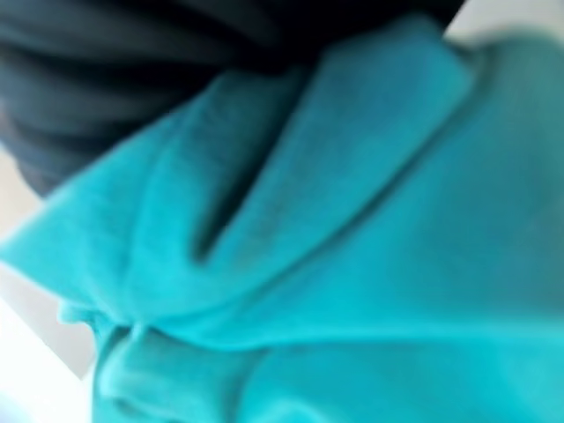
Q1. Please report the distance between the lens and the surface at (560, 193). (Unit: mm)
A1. around 103 millimeters

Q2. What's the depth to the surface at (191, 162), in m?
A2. around 0.069 meters

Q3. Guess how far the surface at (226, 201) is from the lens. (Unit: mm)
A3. around 74 millimeters

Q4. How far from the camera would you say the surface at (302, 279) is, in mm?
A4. around 75 millimeters

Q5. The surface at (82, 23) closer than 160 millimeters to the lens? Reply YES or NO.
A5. YES

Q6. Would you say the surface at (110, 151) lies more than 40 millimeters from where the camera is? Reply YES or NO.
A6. YES

